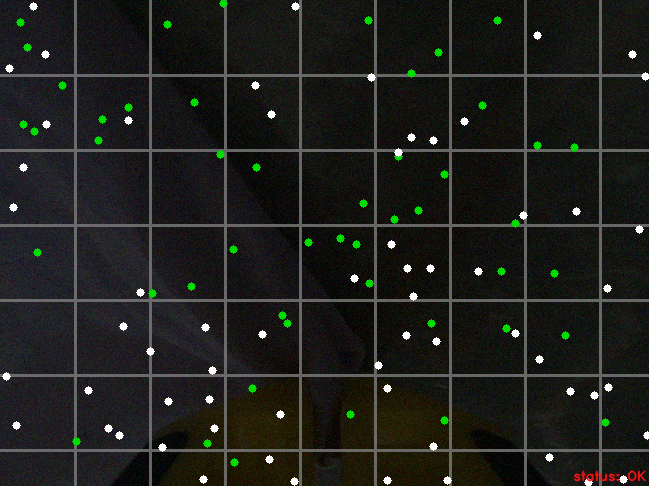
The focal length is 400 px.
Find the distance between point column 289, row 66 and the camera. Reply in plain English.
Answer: Approximately 0.062 m.
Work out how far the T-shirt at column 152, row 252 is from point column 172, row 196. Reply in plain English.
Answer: approx 0.013 m
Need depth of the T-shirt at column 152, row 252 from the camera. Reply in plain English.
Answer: Roughly 0.078 m from the viewpoint.
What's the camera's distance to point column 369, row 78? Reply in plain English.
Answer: 0.060 m from the camera.
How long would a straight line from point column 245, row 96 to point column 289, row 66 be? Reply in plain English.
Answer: Just about 0.009 m.
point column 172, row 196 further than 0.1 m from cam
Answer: No.
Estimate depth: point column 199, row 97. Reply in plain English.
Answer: Approximately 0.069 m.
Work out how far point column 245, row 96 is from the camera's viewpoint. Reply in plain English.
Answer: It's roughly 0.066 m from the lens.
